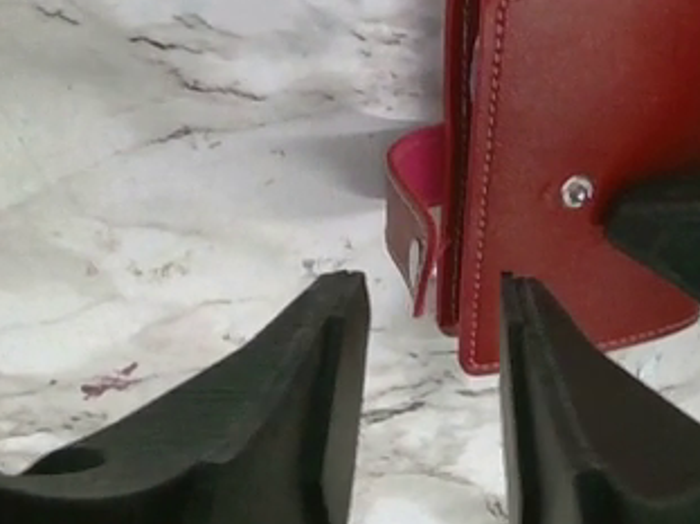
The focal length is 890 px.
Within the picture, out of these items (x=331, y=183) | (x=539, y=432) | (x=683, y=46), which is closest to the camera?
(x=539, y=432)

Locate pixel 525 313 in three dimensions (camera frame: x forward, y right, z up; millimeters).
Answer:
(118, 24, -7)

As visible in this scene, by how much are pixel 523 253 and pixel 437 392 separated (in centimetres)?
6.5

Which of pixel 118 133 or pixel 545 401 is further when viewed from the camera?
pixel 118 133

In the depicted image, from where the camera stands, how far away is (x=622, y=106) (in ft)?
0.618

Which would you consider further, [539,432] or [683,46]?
[683,46]

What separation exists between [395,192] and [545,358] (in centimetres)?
10.8

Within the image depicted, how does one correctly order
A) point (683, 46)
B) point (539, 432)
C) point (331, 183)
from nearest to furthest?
1. point (539, 432)
2. point (683, 46)
3. point (331, 183)

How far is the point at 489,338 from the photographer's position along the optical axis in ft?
0.717

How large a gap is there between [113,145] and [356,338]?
84 mm

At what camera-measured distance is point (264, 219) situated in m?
0.209

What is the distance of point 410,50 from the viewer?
192 millimetres

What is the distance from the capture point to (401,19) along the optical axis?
18.8cm

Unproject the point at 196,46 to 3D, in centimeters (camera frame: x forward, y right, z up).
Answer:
(18.2, -3.1, 4.4)

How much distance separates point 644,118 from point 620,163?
0.012 metres

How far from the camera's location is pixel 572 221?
0.667ft

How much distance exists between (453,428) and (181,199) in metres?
0.111

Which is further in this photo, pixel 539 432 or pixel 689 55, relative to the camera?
pixel 689 55

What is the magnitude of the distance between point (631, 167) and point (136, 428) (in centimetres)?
14.6

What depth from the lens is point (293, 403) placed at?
0.312ft

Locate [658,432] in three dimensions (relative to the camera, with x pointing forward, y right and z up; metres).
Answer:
(0.079, 0.028, -0.016)

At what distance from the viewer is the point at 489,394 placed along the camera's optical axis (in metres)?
0.258

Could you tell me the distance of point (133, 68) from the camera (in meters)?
0.182
